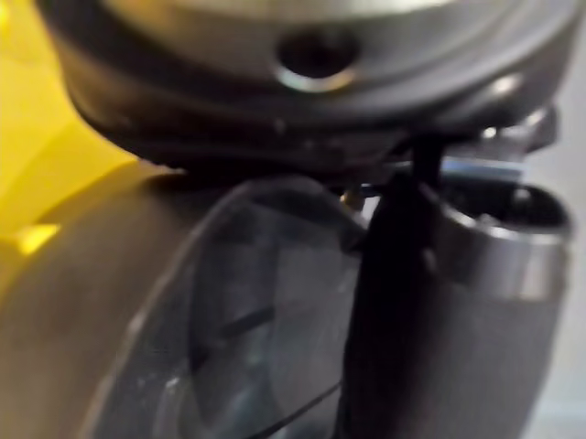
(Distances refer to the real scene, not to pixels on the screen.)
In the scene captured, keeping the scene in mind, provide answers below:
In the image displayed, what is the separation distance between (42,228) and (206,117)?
0.075m

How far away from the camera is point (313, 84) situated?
0.047 metres

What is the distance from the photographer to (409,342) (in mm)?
55

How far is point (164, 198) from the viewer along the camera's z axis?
0.081m

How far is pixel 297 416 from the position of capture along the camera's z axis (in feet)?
0.395

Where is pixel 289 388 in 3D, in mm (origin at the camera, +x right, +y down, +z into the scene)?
(-7, 65, 117)

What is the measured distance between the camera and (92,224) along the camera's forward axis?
0.260ft

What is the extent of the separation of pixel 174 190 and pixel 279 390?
90 millimetres

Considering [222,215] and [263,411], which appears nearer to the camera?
[222,215]

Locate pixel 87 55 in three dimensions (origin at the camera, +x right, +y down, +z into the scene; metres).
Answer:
(-0.036, -0.030, 0.044)

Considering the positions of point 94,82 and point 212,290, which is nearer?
point 94,82

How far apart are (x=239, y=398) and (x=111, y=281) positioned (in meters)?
0.066

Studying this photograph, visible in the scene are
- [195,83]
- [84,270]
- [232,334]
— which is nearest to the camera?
[195,83]

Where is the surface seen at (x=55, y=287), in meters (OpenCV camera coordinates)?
(-0.061, 0.013, 0.067)

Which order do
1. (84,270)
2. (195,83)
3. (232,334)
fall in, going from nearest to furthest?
1. (195,83)
2. (84,270)
3. (232,334)

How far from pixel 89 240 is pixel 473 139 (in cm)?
9.6

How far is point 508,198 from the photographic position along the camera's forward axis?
5.2cm

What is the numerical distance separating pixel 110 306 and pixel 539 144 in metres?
0.095

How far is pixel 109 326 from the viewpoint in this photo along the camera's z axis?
0.058m

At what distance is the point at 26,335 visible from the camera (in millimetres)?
60

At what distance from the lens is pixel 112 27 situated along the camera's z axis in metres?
0.041

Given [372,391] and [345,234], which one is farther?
[345,234]

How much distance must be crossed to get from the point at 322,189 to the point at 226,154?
0.030 metres
